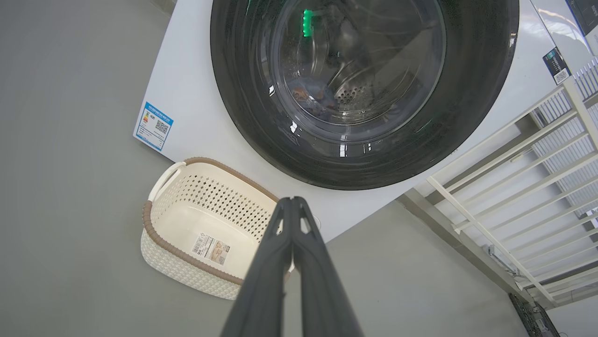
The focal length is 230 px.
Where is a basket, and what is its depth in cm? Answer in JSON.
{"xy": [208, 208], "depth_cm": 55.6}
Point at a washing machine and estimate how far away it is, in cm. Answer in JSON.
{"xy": [333, 94], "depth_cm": 46.6}
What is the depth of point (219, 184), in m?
0.527
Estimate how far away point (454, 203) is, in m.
1.581
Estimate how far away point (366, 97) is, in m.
0.455
